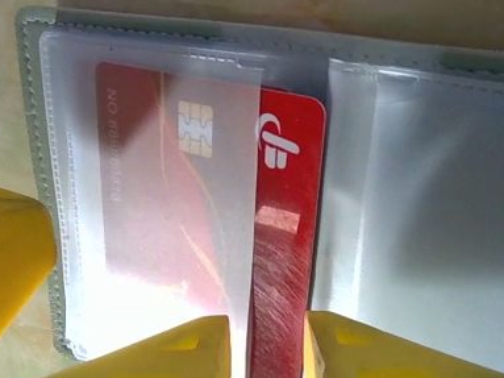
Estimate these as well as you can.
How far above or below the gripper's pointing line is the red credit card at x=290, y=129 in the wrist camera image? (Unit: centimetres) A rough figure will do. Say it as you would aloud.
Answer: Up three centimetres.
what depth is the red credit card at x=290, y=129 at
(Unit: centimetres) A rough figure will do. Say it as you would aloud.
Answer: Nine centimetres.
